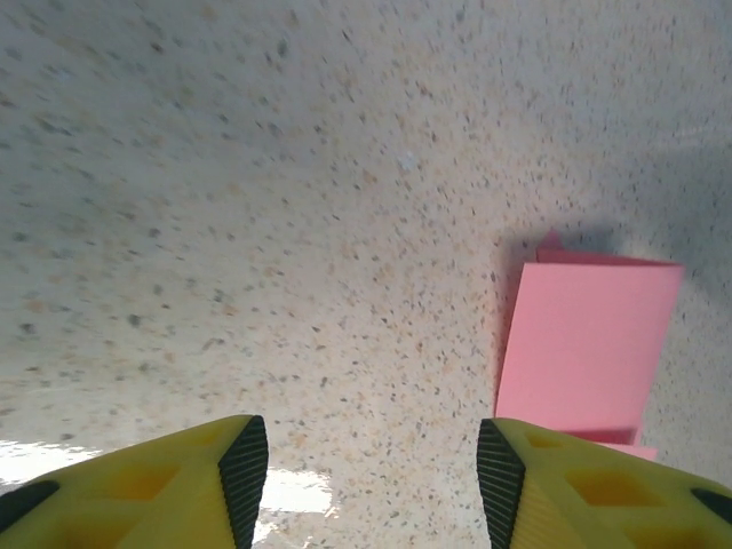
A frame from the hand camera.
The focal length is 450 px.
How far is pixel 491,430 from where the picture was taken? ~83 mm
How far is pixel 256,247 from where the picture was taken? ~160 mm
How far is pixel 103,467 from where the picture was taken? ~67 mm
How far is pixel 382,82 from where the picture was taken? ~177 mm
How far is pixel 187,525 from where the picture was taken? ~56 mm
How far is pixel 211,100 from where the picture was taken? ~147 mm
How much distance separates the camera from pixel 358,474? ~191 mm
